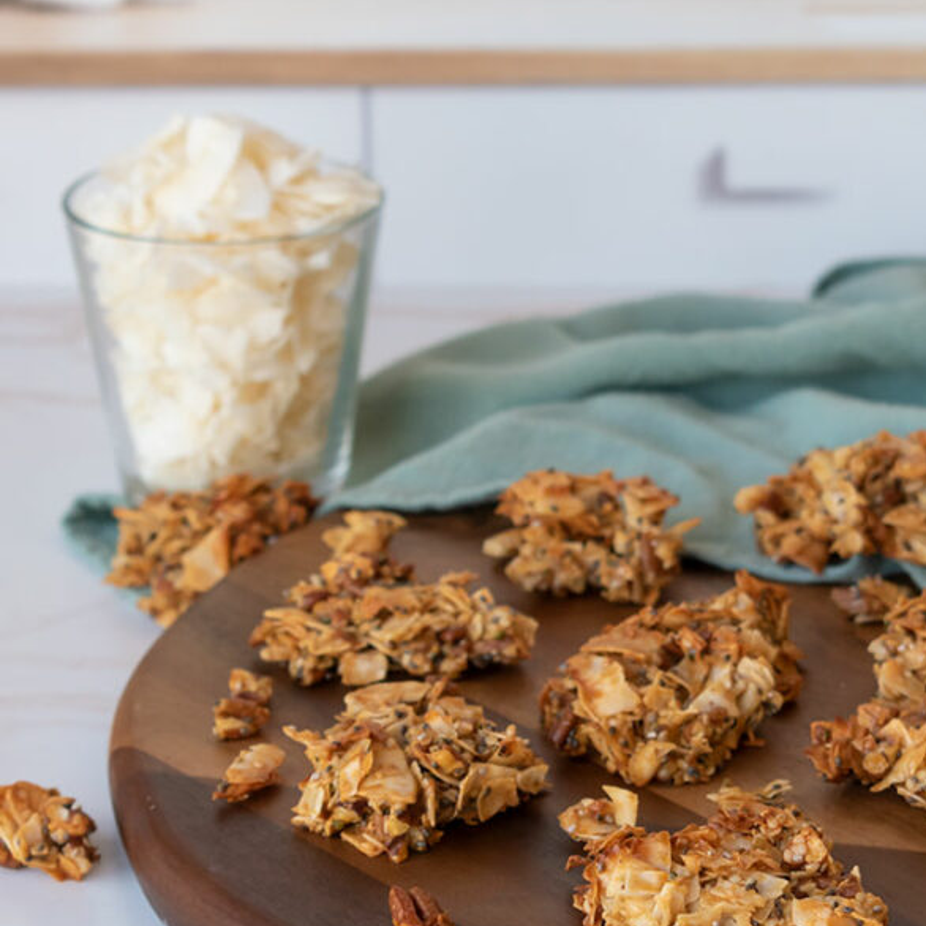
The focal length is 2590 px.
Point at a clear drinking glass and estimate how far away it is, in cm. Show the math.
Pixel: (225, 348)
Endpoints: (86, 310), (354, 383)
Span in pixels = sqrt((354 - 86)**2 + (383 - 310)**2) = 278 px
Actual span ~ 7.3 cm
Depth = focal length * actual span / span in pixels = 2590 * 7.3 / 278 = 68.0 cm
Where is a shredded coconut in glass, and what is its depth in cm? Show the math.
Pixel: (222, 299)
Endpoints: (225, 119), (225, 473)
Span in pixels = 473 - 119 = 354 px
Actual span ~ 9.2 cm
Depth = focal length * actual span / span in pixels = 2590 * 9.2 / 354 = 67.3 cm
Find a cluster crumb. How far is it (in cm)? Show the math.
Pixel: (724, 884)
Endpoints: (572, 858), (885, 915)
Span in pixels = sqrt((885 - 572)**2 + (915 - 858)**2) = 318 px
Actual span ~ 6.4 cm
Depth = focal length * actual span / span in pixels = 2590 * 6.4 / 318 = 52.1 cm
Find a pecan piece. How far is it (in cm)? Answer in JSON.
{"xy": [421, 918], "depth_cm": 52.2}
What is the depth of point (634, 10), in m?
0.976
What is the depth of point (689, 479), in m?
0.686
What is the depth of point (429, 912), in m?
0.523
